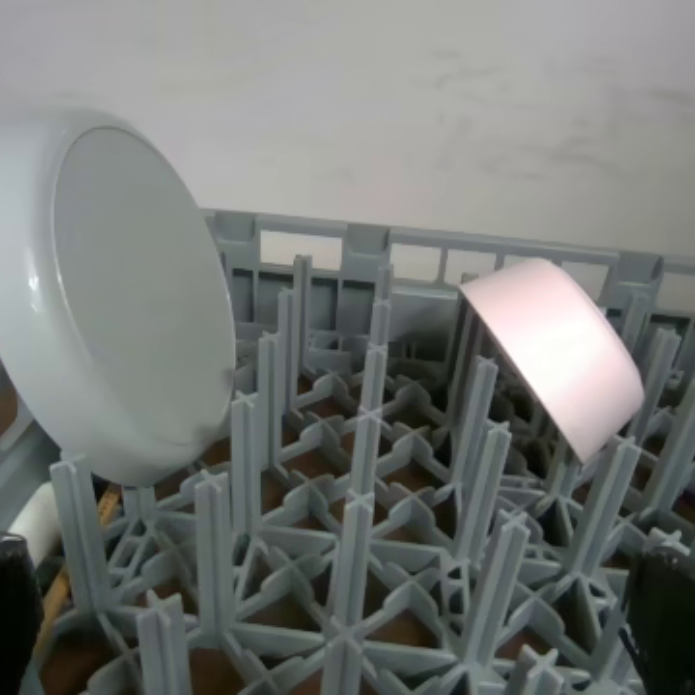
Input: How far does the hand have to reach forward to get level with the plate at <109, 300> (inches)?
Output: Roughly 6.6 in.
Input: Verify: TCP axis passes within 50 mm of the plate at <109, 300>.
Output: Nope.
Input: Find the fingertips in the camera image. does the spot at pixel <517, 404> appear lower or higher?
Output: Higher.
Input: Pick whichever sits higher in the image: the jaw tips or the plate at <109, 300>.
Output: The plate at <109, 300>.
